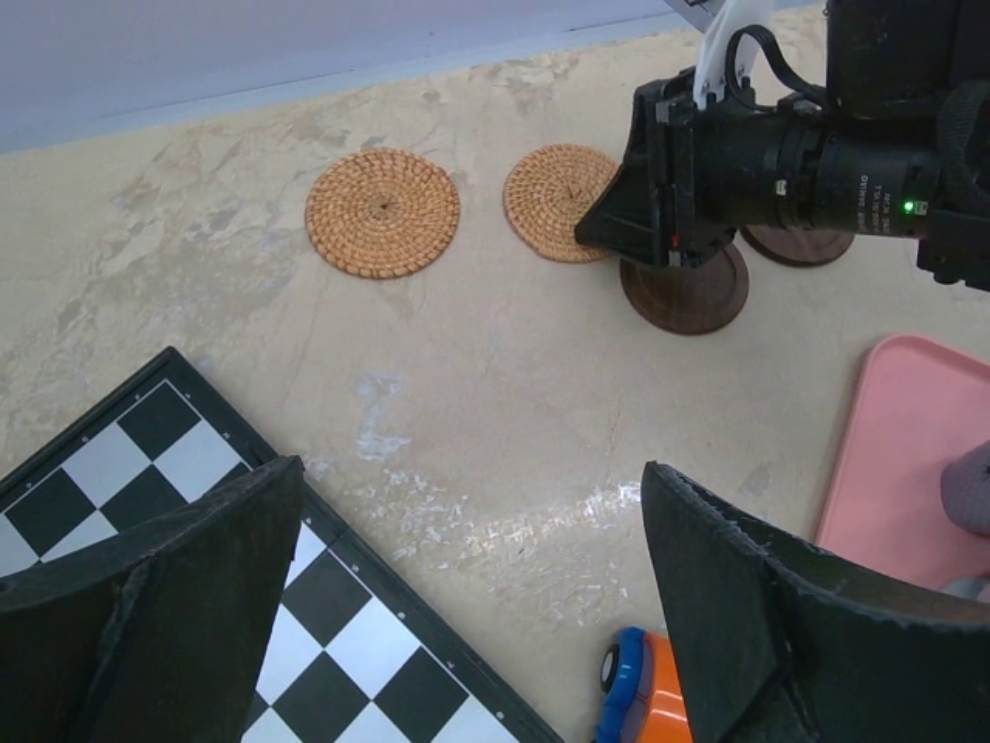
1. Comparing the dark brown coaster seen at [686, 301] with the pink tray seen at [919, 414], which one lies farther from the fingertips of the gripper?
The pink tray.
2. Which item is farther from the fingertips of the robot's gripper, the woven orange-tan round coaster seen at [382, 212] or the chessboard seen at [362, 666]?
The woven orange-tan round coaster.
